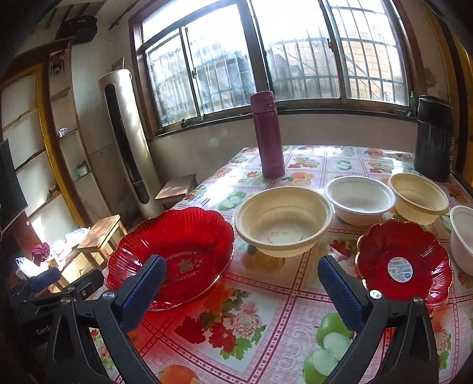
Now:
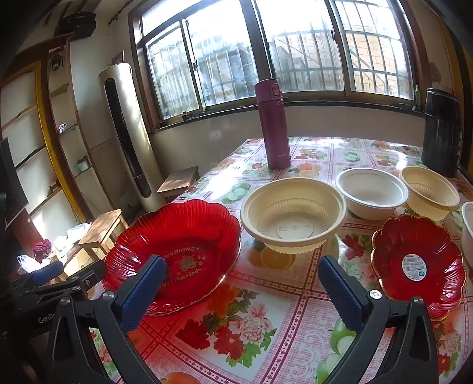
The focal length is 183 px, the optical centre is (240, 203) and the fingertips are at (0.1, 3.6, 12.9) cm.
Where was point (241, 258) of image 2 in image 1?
[235, 261]
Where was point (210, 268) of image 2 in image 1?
[206, 270]
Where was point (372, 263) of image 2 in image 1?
[356, 266]
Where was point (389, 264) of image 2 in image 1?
[374, 266]
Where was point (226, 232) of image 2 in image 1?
[221, 238]
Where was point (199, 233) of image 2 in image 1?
[196, 238]
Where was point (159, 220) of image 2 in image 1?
[158, 226]
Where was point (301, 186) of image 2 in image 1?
[292, 195]
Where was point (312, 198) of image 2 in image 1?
[303, 205]
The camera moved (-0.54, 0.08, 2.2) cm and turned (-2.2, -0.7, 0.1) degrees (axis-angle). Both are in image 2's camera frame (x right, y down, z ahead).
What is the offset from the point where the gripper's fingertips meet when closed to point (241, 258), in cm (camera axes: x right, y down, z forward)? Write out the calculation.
Match in image 1: (235, 261)
Lens distortion: small
Without the rotation = (235, 261) rotated by (2.2, 0.7, -0.1) degrees = (237, 253)
Disparity in y = 253 - 258 = -5 px, too small to triangulate
Estimated depth ≈ 24.4 cm
Right of the camera ≈ 0.1 cm
Down from the camera ≈ 7.6 cm
Offset = (right, down, depth) - fingertips = (0.1, 7.6, 24.4) - (0.1, 3.6, 12.9) = (0.0, 4.0, 11.5) cm
Between the fingers? no
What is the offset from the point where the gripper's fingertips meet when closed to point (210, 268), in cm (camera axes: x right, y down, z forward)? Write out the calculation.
Match in image 1: (206, 270)
Lens distortion: small
Without the rotation = (206, 270) rotated by (2.2, 0.7, -0.1) degrees = (209, 262)
Disparity in y = 262 - 268 = -6 px, too small to triangulate
Estimated depth ≈ 22.6 cm
Right of the camera ≈ -3.9 cm
Down from the camera ≈ 8.6 cm
Offset = (right, down, depth) - fingertips = (-3.9, 8.6, 22.6) - (0.1, 3.6, 12.9) = (-4.0, 5.0, 9.7) cm
Between the fingers? no
